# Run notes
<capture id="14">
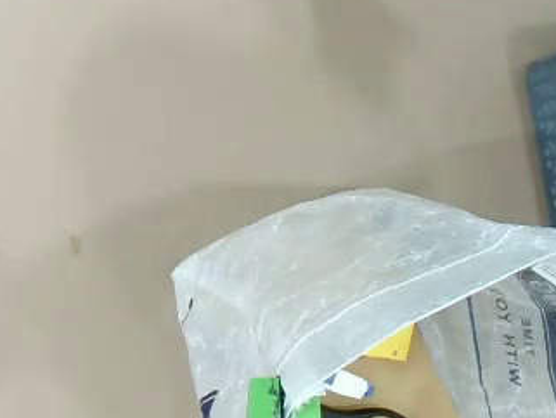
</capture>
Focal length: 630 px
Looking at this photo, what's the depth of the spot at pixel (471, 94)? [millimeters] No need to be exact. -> 515 mm
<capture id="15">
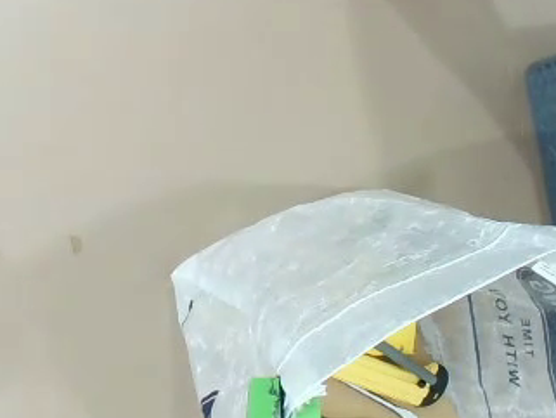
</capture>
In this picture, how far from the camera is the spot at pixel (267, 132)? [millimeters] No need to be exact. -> 453 mm
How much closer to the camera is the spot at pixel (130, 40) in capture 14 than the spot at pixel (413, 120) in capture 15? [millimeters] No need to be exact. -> 75 mm
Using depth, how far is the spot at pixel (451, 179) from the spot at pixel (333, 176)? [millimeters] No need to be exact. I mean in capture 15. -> 108 mm
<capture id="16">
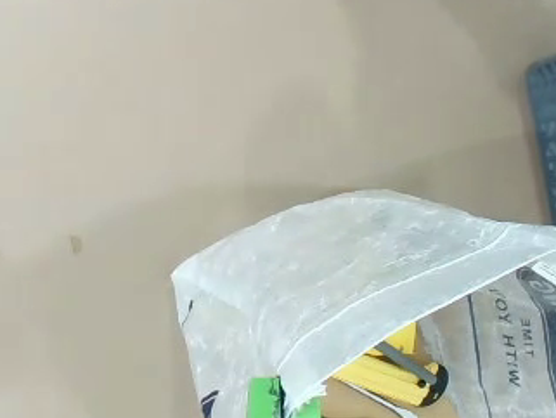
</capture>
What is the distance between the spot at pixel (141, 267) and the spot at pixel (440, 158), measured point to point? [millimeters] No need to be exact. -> 254 mm
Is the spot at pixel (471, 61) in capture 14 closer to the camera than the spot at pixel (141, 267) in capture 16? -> nope
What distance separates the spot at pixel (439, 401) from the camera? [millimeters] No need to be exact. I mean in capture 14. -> 444 mm
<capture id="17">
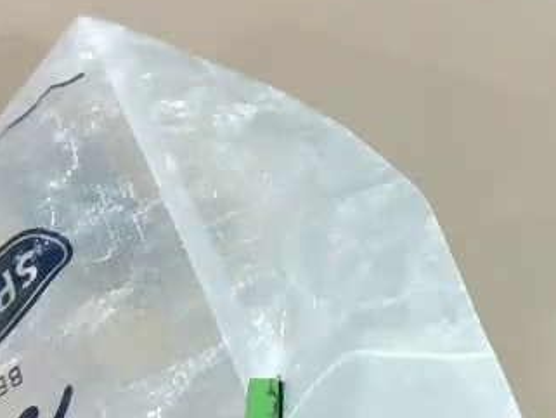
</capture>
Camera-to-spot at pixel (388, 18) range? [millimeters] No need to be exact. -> 592 mm
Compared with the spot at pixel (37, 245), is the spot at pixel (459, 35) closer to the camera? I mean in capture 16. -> nope
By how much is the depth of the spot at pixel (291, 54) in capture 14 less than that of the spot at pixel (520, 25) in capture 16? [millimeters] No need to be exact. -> 78 mm
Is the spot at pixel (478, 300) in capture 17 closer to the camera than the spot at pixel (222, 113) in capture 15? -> nope
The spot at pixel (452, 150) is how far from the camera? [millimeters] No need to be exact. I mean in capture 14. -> 506 mm
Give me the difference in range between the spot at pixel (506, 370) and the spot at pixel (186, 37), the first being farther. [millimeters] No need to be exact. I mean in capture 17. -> 211 mm
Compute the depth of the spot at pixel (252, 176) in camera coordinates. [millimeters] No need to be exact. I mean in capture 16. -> 448 mm
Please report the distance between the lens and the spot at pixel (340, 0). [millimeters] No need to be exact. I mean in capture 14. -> 473 mm
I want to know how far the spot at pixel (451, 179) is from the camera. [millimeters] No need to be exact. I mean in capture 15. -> 507 mm
